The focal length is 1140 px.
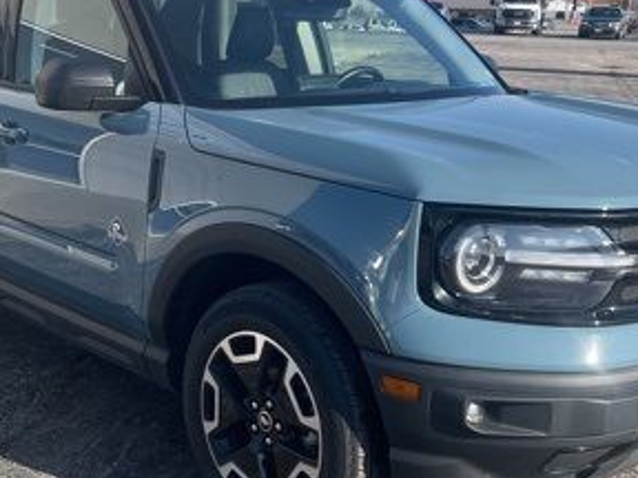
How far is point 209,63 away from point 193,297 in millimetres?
815

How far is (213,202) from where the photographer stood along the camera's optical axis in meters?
3.49

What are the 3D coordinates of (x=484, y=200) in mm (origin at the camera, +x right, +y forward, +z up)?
(422, 2961, 98)

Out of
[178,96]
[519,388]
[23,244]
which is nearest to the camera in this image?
[519,388]

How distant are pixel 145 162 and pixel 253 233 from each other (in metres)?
0.60

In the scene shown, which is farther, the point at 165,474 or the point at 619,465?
the point at 165,474

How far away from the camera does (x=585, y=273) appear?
3.00m

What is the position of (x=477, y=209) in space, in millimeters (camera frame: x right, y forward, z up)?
(405, 2963, 76)

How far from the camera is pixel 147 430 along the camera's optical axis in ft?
14.6

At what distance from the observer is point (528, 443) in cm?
294

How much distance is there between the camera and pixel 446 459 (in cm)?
301

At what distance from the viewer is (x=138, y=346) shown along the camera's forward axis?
390cm

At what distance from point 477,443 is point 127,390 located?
7.56 feet

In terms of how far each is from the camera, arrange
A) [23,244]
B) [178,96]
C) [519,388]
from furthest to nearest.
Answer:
[23,244] > [178,96] > [519,388]

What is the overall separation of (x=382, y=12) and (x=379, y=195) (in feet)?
6.20

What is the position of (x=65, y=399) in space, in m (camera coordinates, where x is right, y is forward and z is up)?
(-1.08, 4.76, -0.68)

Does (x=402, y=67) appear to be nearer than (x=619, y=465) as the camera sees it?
No

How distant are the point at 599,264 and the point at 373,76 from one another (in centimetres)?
155

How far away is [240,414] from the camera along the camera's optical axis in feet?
11.5

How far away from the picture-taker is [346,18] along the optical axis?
179 inches

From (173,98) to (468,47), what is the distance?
1.68 metres

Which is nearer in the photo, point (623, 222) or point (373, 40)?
point (623, 222)

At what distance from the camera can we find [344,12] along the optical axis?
4553 mm
